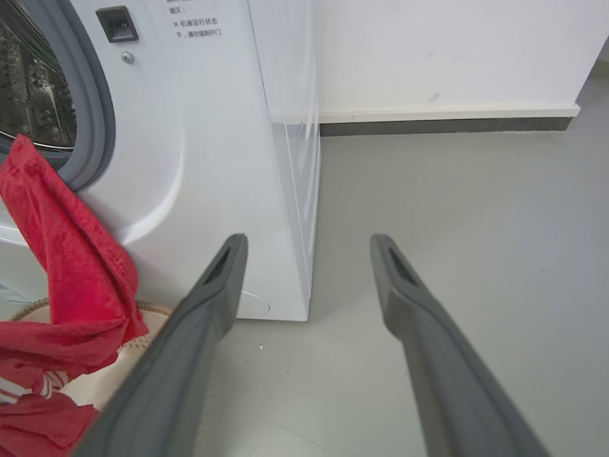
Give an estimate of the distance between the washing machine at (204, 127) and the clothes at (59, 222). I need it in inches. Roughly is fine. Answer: 9 in
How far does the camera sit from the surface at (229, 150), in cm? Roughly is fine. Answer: 27 cm
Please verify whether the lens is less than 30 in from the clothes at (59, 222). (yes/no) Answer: yes
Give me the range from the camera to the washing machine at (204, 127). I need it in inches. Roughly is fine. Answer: 10 in
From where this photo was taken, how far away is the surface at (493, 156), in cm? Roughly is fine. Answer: 81 cm
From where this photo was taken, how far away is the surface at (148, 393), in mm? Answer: 60 mm
